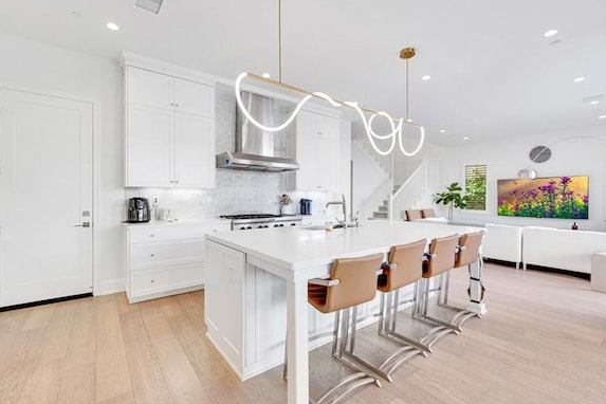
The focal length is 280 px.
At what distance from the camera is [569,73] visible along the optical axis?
372cm

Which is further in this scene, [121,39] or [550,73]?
[550,73]

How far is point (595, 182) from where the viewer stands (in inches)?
257

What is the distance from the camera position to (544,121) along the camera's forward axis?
608 centimetres

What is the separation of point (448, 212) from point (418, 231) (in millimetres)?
7016

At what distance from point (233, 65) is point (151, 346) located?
317 cm

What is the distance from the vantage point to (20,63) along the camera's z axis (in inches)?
120

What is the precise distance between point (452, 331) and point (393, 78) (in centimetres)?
320

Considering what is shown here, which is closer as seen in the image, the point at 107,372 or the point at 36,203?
the point at 107,372

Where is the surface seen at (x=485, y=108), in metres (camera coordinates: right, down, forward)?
(3.41, -1.75, 5.25)

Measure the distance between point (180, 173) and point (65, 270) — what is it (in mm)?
1677

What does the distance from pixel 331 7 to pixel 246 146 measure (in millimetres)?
2350

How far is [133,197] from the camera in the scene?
12.0ft

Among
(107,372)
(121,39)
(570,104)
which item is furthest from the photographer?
(570,104)

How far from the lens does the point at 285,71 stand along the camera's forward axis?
3732 millimetres

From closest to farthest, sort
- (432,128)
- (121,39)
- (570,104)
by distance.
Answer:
(121,39), (570,104), (432,128)

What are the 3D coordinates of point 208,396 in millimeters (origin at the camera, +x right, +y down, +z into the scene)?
(-580, 1198, 1764)

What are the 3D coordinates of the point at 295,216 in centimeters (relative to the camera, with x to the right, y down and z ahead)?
(-12, 23, 461)

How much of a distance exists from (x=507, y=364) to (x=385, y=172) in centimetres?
674

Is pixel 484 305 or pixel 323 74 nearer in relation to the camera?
pixel 484 305

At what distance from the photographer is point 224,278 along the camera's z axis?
2105 millimetres

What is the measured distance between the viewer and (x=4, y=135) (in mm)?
2969

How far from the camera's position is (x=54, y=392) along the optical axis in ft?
5.83
